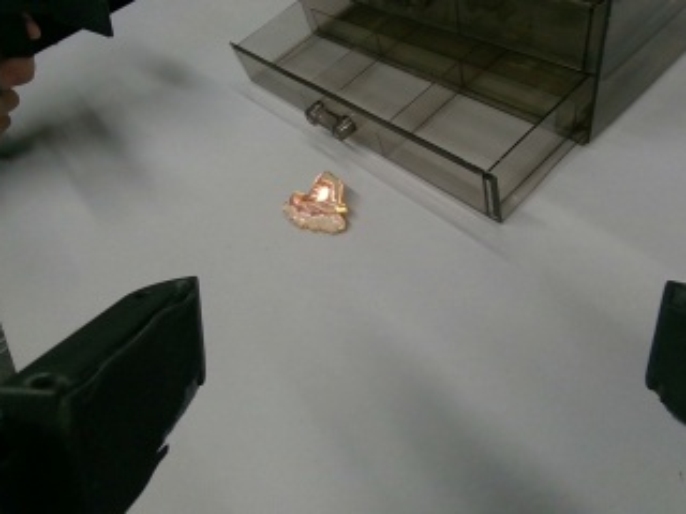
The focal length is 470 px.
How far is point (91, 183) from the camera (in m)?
0.318
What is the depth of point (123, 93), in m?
0.386
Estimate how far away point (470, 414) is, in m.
0.168
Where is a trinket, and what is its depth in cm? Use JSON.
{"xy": [318, 202], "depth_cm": 24.0}
